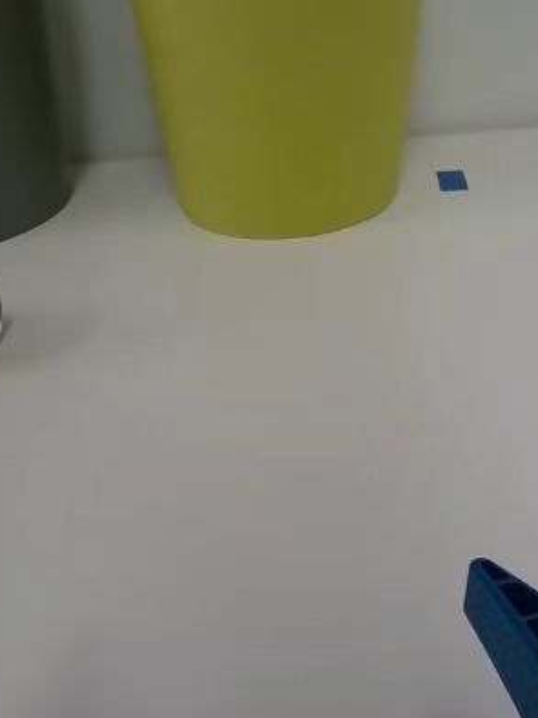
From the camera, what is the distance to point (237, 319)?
0.393 meters

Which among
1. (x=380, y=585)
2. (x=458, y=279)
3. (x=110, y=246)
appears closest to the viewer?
(x=380, y=585)

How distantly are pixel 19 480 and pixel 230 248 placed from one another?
225 mm

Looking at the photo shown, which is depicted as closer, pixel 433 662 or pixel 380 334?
pixel 433 662

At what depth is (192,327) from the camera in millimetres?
391

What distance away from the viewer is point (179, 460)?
30.3 cm

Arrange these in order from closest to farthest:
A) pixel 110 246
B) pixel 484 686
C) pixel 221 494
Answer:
pixel 484 686, pixel 221 494, pixel 110 246

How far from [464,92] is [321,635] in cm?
49.4

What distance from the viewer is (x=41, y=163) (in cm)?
51.0

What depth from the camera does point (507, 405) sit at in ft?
1.051

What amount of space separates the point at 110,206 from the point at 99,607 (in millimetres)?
368

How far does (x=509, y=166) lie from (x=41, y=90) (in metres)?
0.342

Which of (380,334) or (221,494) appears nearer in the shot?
(221,494)

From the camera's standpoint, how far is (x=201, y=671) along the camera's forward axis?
22.1 cm

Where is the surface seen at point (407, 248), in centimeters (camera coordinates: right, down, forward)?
(8.3, -6.7, 44.7)

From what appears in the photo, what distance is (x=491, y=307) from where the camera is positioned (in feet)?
1.265

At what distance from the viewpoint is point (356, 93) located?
1.386 ft

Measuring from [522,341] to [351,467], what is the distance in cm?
12.2

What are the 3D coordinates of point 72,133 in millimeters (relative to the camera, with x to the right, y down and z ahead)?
(-173, -198, 619)

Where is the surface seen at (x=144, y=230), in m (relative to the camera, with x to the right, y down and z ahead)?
(-0.088, -0.091, 0.502)

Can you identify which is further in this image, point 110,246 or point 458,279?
point 110,246

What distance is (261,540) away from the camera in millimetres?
265

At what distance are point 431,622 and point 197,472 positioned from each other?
110mm
